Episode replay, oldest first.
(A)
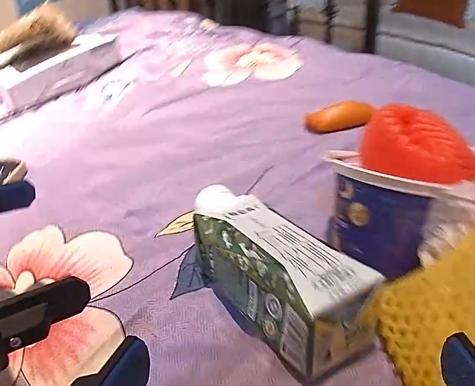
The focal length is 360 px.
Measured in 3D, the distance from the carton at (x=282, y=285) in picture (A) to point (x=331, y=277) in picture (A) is 0.022 meters.
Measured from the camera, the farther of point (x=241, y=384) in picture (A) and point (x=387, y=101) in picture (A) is point (x=387, y=101) in picture (A).
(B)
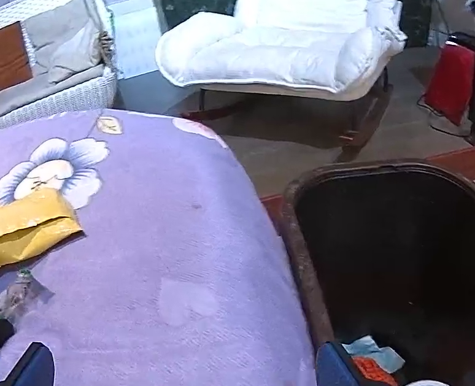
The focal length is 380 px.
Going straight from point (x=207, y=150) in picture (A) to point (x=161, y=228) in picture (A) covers 0.107 meters.
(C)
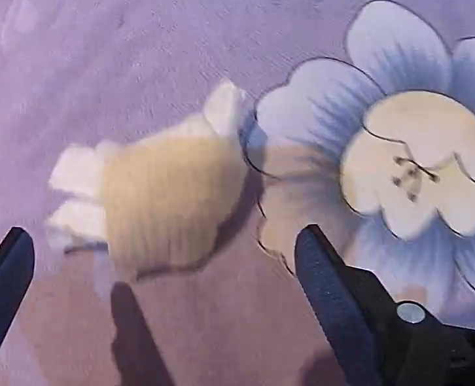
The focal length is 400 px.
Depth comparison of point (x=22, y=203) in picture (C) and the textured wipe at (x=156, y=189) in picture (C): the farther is point (x=22, y=203) in picture (C).
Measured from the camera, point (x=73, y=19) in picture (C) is 0.202 meters away.
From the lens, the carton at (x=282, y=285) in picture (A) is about 0.156 meters away.
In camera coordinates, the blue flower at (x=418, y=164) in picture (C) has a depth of 0.141 meters.
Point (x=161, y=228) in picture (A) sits 0.278 meters from the camera.
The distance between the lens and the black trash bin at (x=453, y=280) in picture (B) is 0.349 meters.
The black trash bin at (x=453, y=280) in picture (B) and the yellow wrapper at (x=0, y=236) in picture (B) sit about 0.429 meters from each other.
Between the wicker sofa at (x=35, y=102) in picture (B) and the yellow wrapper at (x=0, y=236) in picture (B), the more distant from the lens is the wicker sofa.
